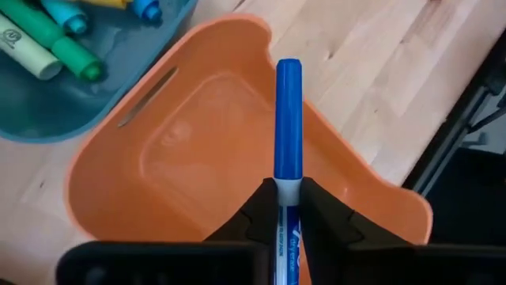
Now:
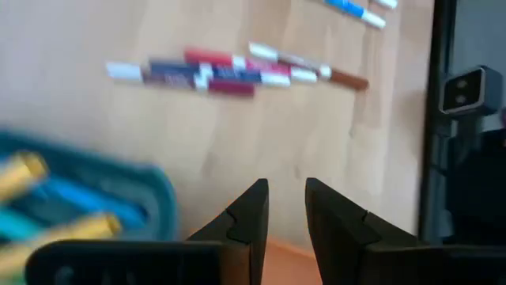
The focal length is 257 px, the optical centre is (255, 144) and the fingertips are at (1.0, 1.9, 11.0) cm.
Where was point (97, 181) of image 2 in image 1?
out of view
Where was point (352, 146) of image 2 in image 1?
[398, 53]
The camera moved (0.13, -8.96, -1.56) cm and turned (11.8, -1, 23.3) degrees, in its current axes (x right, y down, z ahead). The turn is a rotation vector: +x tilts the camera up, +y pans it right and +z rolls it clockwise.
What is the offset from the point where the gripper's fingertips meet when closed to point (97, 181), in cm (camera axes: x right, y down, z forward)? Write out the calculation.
In image 1: out of view, so can't triangulate
Depth by eye: about 21.2 cm
Right of the camera: about -13.2 cm
Down from the camera: about 3.1 cm
Offset = (right, down, depth) - fingertips = (-13.2, 3.1, 21.2) - (1.0, 1.9, 11.0) = (-14.2, 1.2, 10.2) cm
Is that point where the fingertips would close? no
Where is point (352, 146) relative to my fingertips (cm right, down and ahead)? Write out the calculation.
In image 1: (398, 53)
Lens distortion: small
With the camera's turn undone = (398, 53) rotated by (-11.8, 1, -23.3) degrees = (359, 61)
Shift in y = 61 - 146 = -85 px
Pixels from centre = 61 - 144 = -83 px
Depth = (focal length * move down - pixels from centre * move ahead) / shift = (257 * (-8.96) - (-83) * (-1.56)) / (-85) = (-2302.72 - 129.48) / (-85) = -2432.2 / (-85) = 28.6 cm
Right of the camera = (x - centre x) * depth / focal length = (352 - 255) * 28.6 / 257 = 10.8 cm
Down from the camera = (y - centre y) * depth / focal length = (146 - 144) * 28.6 / 257 = 0.2 cm
Offset = (right, down, depth) - fingertips = (10.8, 0.2, 28.6) - (1.0, 1.9, 11.0) = (9.8, -1.7, 17.6) cm
Is that point where the fingertips would close? no
